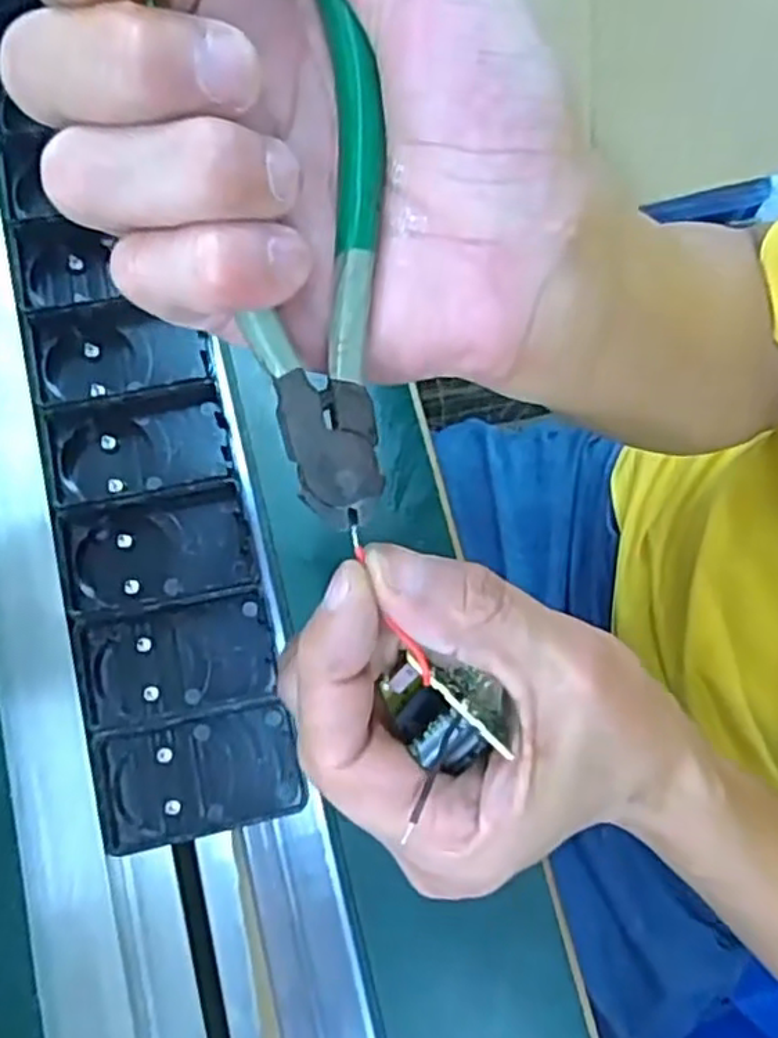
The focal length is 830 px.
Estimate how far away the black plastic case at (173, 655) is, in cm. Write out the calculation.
Opposite edges: (81, 682), (272, 646)
True size ≈ 7.5 cm
Size in pixels = √((272 - 81)² + (682 - 646)²) = 194 px
Depth = focal length × true size / size in pixels = 830 × 7.5 / 194 = 32.1 cm
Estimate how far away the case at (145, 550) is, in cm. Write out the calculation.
Opposite edges: (66, 571), (249, 533)
True size ≈ 7.4 cm
Size in pixels = √((249 - 66)² + (571 - 533)²) = 187 px
Depth = focal length × true size / size in pixels = 830 × 7.4 / 187 = 32.8 cm
